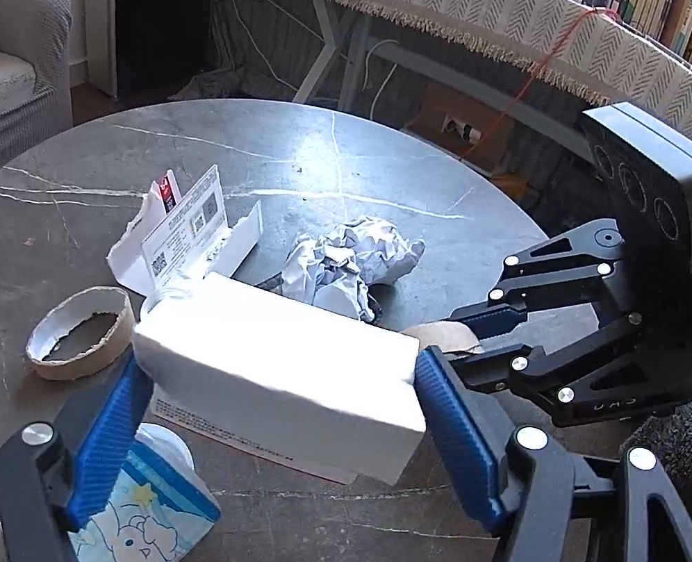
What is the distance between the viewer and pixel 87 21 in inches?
44.72

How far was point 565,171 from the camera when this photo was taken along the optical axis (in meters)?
1.088

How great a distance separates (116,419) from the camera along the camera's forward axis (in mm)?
82

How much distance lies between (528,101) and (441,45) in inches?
10.68

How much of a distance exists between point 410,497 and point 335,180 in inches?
9.38

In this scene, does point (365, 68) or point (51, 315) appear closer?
point (51, 315)

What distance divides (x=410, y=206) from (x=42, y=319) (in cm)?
27.0

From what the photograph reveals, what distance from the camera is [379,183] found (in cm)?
34.4

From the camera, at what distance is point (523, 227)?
0.352 m

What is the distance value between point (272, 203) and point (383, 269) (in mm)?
110

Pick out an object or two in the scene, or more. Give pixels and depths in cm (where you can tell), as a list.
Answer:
- flat cardboard ring (77,341)
- blue packet (141,535): 11.9 cm
- white box (278,369): 10.0 cm

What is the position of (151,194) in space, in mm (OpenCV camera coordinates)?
(-112, -49, 224)

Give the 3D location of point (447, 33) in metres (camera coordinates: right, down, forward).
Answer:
(0.218, -0.480, 0.731)

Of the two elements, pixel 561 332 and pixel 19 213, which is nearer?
pixel 19 213

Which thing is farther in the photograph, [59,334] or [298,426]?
[59,334]

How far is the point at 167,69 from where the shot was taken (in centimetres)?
141.5

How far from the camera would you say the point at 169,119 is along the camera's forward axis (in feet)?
1.126

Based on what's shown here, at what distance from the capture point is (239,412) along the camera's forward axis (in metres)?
0.102
